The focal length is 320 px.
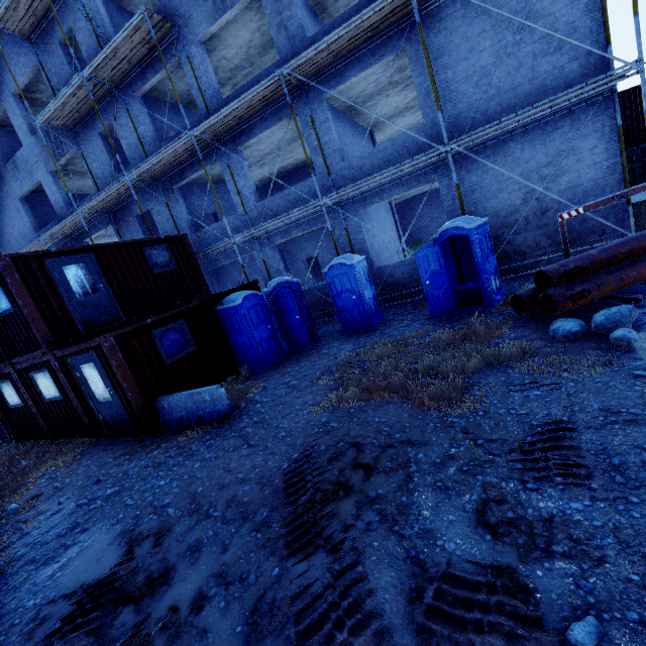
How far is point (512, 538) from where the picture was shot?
9.12ft

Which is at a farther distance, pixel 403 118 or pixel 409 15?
pixel 403 118

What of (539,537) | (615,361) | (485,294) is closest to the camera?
(539,537)

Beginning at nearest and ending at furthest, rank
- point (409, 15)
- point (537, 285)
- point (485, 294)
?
1. point (537, 285)
2. point (485, 294)
3. point (409, 15)

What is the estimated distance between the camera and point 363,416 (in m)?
5.42

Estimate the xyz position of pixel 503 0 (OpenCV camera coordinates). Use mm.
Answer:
(4850, -8682, 8695)

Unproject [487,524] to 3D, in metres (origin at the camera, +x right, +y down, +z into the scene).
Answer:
(1.51, 1.85, 2.97)

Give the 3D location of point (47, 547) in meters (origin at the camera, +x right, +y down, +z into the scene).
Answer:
(-4.12, 3.36, 4.84)

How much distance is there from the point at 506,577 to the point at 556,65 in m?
11.9

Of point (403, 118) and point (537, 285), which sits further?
point (403, 118)

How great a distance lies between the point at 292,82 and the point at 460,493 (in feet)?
41.1

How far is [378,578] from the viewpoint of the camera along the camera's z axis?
2842 millimetres

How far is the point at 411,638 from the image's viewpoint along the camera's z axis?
2.43 meters

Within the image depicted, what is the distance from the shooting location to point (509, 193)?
10.0 meters

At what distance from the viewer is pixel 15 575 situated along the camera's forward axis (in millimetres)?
4457

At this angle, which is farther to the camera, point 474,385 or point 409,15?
point 409,15

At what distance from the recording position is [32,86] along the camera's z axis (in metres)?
17.7

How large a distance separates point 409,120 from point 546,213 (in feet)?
40.9

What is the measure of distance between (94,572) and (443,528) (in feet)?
14.1

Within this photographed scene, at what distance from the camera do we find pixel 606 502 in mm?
2816

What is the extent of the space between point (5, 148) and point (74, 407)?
21.4 meters

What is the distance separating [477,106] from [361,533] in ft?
37.2

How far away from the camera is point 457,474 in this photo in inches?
142
